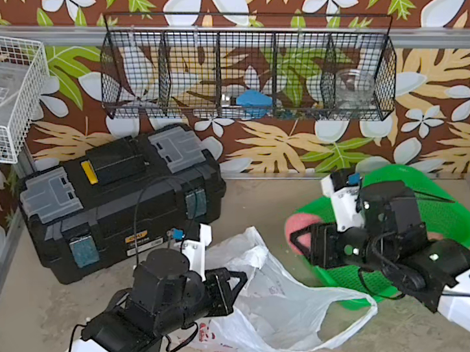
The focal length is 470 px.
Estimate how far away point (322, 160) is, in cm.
123.9
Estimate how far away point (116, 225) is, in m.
0.949
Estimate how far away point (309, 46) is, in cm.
95.0
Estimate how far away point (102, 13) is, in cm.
91.6
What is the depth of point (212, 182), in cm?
101.4
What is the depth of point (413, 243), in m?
0.610
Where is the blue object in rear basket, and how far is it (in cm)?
(255, 103), 96.1 cm
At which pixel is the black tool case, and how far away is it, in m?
(84, 217), 0.920 m
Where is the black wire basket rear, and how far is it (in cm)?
(177, 66), 99.9 cm
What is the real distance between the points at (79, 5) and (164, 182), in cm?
37.8
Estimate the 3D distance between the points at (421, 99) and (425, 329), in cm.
51.8
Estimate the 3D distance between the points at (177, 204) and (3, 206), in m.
0.446
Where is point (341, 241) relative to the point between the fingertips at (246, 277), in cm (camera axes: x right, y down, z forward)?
13.7, -6.3, -8.4
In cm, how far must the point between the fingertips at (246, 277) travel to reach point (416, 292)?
29.0
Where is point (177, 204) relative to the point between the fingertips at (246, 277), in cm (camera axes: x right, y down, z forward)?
-14.0, -13.0, 22.0
